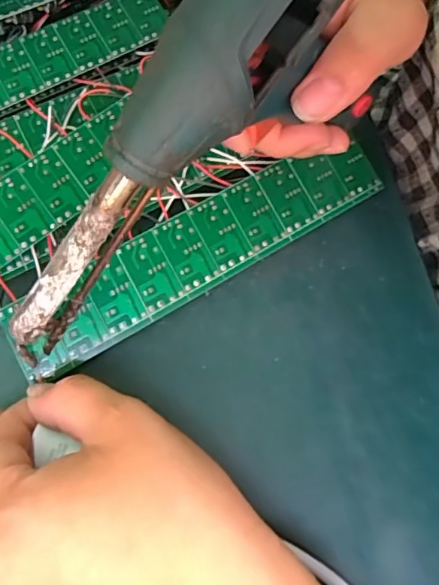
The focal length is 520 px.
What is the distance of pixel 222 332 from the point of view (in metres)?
0.260

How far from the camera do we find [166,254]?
9.87 inches

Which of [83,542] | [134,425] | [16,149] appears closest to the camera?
[83,542]

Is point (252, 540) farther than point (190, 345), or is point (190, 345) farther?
point (190, 345)

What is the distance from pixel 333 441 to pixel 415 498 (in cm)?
3.5

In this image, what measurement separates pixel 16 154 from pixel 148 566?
0.603ft

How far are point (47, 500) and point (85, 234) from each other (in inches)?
3.23

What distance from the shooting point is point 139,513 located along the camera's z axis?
166 millimetres

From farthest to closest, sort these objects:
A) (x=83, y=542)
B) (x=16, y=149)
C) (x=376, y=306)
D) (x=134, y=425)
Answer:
(x=376, y=306) → (x=16, y=149) → (x=134, y=425) → (x=83, y=542)

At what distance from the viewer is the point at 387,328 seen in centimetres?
27.4

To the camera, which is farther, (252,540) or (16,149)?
(16,149)

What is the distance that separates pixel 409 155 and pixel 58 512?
0.253 meters

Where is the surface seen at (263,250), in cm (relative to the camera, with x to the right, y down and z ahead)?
(2.0, -2.4, 26.6)

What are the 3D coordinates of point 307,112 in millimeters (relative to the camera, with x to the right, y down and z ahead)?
(31, -67, 188)

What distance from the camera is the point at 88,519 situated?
0.164m

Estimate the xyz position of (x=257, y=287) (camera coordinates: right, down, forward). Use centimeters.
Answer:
(1.6, -0.5, 26.8)

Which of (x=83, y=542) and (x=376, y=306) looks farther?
(x=376, y=306)

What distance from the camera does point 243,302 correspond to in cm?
26.5

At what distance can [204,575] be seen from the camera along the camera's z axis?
167 mm

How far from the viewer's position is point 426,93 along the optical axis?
0.903 ft

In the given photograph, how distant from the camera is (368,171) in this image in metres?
0.283

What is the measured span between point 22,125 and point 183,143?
13.0 centimetres

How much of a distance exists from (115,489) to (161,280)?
0.337 ft
